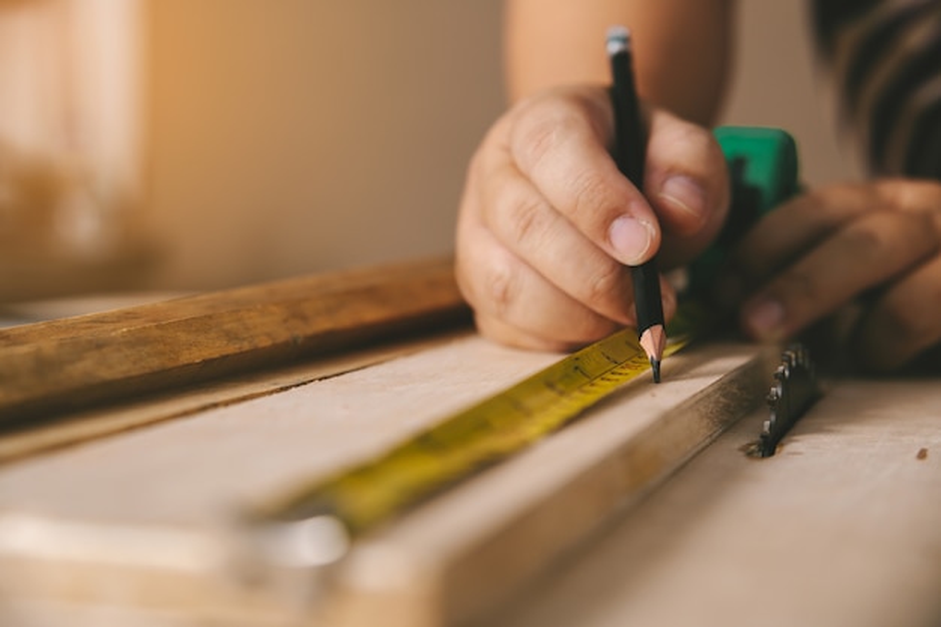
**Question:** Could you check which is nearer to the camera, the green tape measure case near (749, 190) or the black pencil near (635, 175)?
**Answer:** black pencil

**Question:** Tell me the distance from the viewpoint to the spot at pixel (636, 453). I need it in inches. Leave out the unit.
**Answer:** 13.7

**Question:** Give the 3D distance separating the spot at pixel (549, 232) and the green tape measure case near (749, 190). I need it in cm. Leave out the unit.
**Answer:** 13.2

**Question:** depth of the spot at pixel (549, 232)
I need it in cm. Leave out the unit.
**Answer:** 44.7

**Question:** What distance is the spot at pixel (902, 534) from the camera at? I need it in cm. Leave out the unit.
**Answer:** 33.2

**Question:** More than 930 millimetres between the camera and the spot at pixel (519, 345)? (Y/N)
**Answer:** N.

